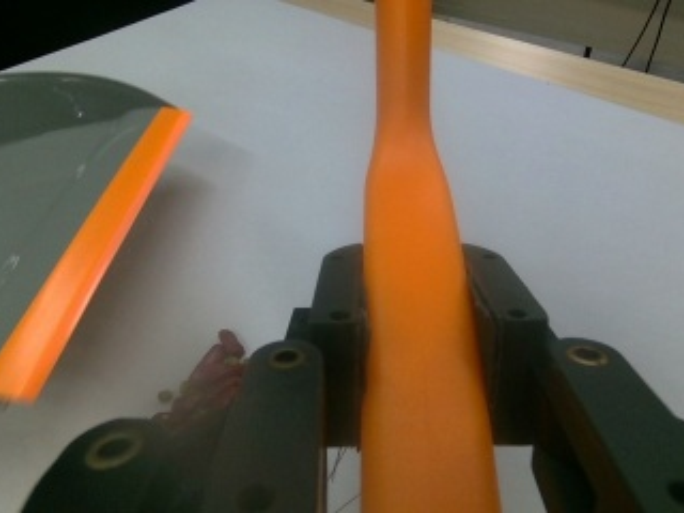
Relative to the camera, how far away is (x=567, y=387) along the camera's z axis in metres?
0.061

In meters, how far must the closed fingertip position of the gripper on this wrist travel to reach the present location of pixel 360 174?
0.173

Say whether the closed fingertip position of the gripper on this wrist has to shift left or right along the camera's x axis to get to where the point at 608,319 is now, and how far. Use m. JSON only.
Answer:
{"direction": "right", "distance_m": 0.098}

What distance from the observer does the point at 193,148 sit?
31.3 cm

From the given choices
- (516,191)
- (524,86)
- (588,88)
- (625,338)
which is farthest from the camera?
(588,88)

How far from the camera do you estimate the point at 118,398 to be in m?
0.190

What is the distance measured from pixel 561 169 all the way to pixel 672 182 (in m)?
0.059

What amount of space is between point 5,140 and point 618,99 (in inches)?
16.57

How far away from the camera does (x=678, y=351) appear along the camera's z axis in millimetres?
177

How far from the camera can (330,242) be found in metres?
0.239

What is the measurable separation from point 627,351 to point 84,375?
0.223 m

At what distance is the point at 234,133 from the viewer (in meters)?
0.322

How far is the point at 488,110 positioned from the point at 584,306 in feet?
0.552

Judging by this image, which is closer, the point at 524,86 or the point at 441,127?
the point at 441,127

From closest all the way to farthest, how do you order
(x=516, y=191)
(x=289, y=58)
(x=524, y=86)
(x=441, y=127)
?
(x=516, y=191) < (x=441, y=127) < (x=524, y=86) < (x=289, y=58)

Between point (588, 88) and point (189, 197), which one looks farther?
point (588, 88)

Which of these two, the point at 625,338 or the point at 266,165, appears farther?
the point at 266,165

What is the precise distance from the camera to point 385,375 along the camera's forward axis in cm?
7.8

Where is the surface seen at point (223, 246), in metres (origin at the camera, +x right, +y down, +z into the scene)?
(-0.061, -0.005, 0.245)

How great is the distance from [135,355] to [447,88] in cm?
27.0

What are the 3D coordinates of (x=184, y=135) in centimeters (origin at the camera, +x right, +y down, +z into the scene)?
(-10.7, -8.3, 32.5)

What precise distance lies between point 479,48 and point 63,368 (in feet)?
1.343

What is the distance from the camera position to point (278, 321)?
20.8 centimetres

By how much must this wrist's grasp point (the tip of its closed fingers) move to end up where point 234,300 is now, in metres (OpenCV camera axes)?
(-0.065, 0.014, 0.107)

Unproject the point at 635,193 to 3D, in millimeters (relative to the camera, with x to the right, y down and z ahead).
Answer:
(160, -34, 242)

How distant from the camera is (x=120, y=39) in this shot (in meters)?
0.459

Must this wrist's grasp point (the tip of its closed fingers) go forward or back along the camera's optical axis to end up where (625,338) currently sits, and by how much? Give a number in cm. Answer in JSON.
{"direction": "forward", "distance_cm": 7.2}
